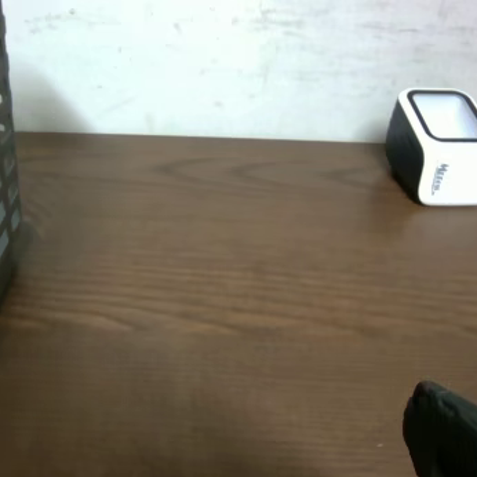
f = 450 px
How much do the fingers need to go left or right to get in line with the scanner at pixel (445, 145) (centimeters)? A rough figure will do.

Right 25cm.

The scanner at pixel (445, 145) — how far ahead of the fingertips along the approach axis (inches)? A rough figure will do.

14in.

